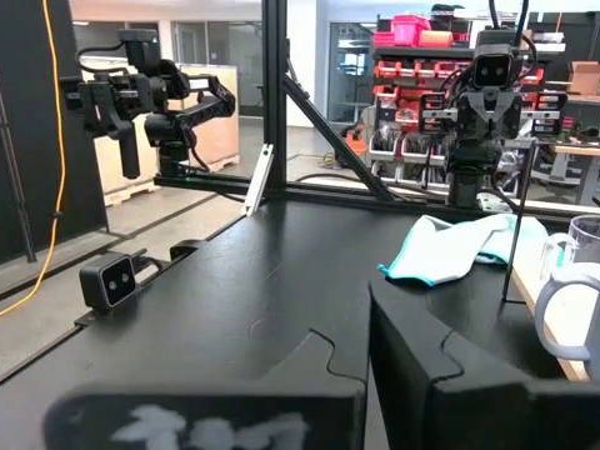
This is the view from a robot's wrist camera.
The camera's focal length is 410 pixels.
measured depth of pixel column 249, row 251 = 0.567 m
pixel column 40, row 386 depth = 0.324 m
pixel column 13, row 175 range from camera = 2.168 m
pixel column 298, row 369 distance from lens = 0.060 m
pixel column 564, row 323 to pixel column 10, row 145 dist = 2.521 m
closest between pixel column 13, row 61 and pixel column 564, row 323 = pixel column 564, row 323
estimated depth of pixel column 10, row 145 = 2.139 m
